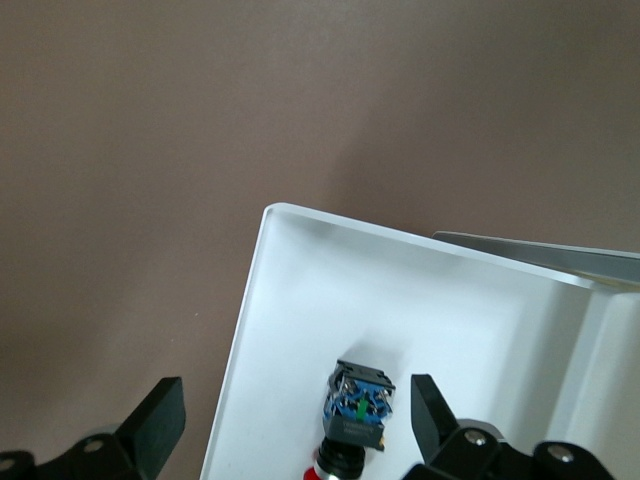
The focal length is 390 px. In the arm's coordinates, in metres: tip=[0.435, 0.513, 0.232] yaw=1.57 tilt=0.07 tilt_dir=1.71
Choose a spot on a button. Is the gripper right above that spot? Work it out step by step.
Button: pixel (358, 409)
Spot straight below the gripper: (294, 323)
Error right in the picture ~ 0.036 m
Error up in the picture ~ -0.044 m
Picture right, in the arm's axes = (cos(yaw), sin(yaw)) = (cos(1.57), sin(1.57)) = (0.001, 1.000)
Picture up, in the arm's axes = (-sin(yaw), cos(yaw)) = (-1.000, 0.001)
Move = error right * picture right + error up * picture up = 0.036 * (0.001, 1.000) + (-0.044) * (-1.000, 0.001) = (0.044, 0.036) m
Target = tip + move = (0.435, 0.513) + (0.044, 0.036) = (0.479, 0.549) m
Distance to move = sqrt(0.044**2 + 0.036**2) = 0.057 m
Lined up (within 0.02 m)? 0.057 >= 0.02, so no
